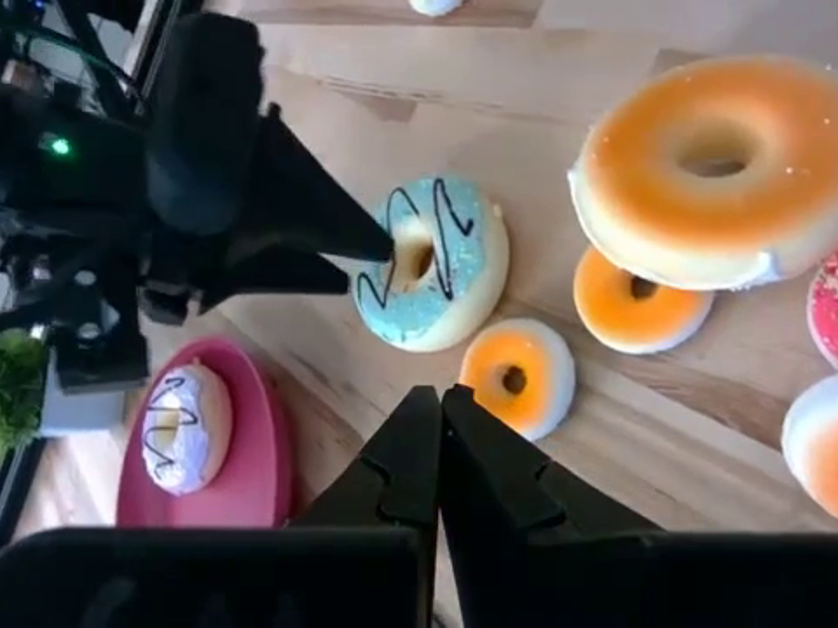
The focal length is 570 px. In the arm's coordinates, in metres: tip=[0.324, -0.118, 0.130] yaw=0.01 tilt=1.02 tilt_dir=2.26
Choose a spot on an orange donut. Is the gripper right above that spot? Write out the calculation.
Orange donut: pixel (639, 314)
Spot straight below the gripper: (691, 468)
Error right in the picture: about -0.001 m
Error up in the picture: about 0.050 m
Picture right, in the arm's axes = (cos(yaw), sin(yaw)) = (cos(0.01), sin(0.01)) = (1.000, 0.010)
Picture up, in the arm's axes = (-sin(yaw), cos(yaw)) = (-0.010, 1.000)
Move = error right * picture right + error up * picture up = -0.001 * (1.000, 0.010) + 0.050 * (-0.010, 1.000) = (-0.002, 0.050) m
New position = tip + move = (0.324, -0.118) + (-0.002, 0.050) = (0.322, -0.068) m
Length of the move = sqrt((-0.002)^2 + 0.050^2) = 0.050 m
Lined up (within 0.02 m)? 0.050 >= 0.02, so no
